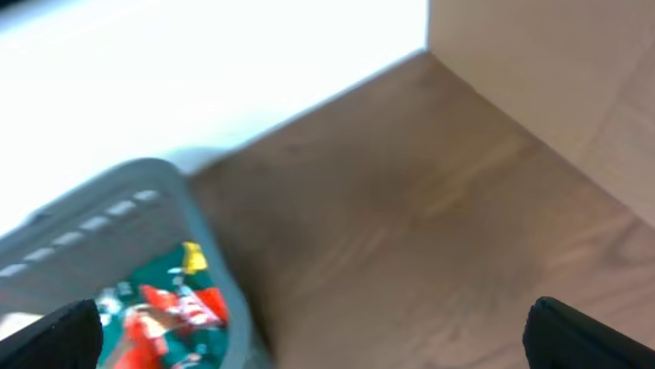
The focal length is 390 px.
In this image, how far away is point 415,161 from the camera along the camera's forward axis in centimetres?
73.0

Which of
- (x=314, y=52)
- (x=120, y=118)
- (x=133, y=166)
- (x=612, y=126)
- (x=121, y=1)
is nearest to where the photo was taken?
(x=133, y=166)

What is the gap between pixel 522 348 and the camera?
532mm

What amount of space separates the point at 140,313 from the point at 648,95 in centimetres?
68.8

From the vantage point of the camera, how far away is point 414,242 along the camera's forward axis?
0.643 metres

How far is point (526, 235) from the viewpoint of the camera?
618 millimetres

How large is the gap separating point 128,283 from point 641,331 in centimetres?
68.2

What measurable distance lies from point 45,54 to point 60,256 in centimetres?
27.7

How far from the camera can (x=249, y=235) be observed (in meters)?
0.703

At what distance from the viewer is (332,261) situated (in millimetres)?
648

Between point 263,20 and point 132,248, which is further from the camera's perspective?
point 263,20

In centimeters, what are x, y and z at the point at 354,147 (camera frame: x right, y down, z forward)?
(5.4, -7.4, 77.2)

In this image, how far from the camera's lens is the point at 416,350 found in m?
0.552

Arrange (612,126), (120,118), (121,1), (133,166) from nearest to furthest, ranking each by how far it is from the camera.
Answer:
(133,166) → (121,1) → (612,126) → (120,118)

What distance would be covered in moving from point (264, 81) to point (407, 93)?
0.304 m

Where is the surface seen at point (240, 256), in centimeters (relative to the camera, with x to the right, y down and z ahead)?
(-15.5, 12.8, 68.1)

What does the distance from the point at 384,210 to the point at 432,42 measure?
1.349 ft

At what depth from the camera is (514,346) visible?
535 millimetres

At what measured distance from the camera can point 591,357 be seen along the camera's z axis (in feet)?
0.240

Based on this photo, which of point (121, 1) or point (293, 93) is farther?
point (293, 93)

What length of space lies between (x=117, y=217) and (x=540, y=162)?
675 millimetres

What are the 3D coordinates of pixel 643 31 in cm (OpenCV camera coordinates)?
(37.6, -18.2, 46.9)

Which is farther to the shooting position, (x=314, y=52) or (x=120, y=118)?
(x=314, y=52)
